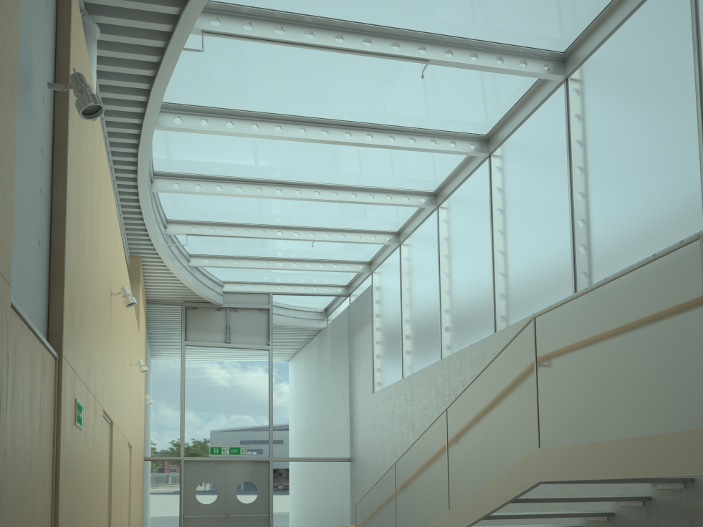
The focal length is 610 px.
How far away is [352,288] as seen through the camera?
15.2 meters

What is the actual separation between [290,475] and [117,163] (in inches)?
316

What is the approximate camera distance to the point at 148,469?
12.6 metres

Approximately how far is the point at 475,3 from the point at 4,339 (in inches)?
236

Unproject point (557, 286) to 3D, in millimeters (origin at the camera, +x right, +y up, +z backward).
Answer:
(2345, -269, -7151)

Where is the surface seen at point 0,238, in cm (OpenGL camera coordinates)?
(-111, 7, -202)

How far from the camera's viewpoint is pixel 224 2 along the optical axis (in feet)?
21.5

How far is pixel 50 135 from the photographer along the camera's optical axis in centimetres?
338

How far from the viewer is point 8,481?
203cm

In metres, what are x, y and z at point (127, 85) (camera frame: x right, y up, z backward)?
(-2.20, 1.66, -6.72)

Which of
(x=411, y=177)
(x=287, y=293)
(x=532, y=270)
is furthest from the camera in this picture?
(x=287, y=293)

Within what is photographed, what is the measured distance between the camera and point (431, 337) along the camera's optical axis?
10.4 m

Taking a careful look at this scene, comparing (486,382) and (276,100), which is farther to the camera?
(276,100)

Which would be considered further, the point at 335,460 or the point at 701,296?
the point at 335,460

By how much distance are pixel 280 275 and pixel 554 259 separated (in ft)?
26.5

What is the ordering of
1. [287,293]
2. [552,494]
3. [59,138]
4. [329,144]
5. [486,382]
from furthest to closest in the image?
[287,293], [329,144], [552,494], [486,382], [59,138]

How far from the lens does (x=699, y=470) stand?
297 centimetres

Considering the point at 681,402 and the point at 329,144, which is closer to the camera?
the point at 681,402

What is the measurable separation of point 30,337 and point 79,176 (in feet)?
5.18

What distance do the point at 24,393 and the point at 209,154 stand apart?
7065 millimetres

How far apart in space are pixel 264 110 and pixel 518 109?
3.19 metres

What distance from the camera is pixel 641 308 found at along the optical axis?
3644mm

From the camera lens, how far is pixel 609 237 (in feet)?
21.2
